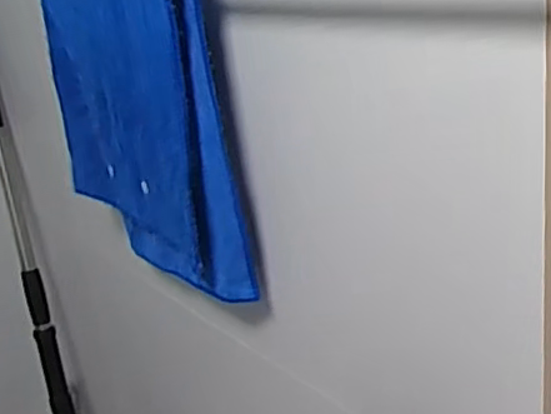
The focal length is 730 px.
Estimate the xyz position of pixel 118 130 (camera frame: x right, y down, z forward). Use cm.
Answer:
(-14.2, -6.9, 66.1)

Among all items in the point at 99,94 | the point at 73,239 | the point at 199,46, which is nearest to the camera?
the point at 199,46

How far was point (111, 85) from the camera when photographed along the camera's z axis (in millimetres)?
642

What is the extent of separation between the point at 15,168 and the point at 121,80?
0.48m

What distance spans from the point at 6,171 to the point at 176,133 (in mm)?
539

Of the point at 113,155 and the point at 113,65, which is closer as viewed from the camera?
the point at 113,65

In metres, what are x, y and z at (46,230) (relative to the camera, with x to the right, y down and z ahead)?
(-0.331, 0.034, 1.064)

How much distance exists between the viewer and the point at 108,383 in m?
1.23

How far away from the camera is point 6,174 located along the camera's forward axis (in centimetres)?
102.4

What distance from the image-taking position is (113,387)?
48.96 inches

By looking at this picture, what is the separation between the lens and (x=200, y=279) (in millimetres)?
626

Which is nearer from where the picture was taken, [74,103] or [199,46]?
[199,46]

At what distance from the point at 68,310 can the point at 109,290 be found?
0.07m

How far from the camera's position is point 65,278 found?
42.69 inches

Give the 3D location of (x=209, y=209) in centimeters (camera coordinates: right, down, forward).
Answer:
(-5.4, 0.2, 59.1)

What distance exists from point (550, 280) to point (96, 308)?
2.877ft

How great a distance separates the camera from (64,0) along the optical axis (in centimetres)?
66.2

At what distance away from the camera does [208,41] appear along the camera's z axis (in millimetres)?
538

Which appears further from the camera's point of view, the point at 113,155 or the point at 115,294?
the point at 115,294

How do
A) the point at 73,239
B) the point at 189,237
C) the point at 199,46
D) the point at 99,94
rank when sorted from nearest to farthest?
the point at 199,46 < the point at 189,237 < the point at 99,94 < the point at 73,239

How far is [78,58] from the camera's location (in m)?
0.68

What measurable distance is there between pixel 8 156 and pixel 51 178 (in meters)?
0.07

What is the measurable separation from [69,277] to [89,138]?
0.42 metres
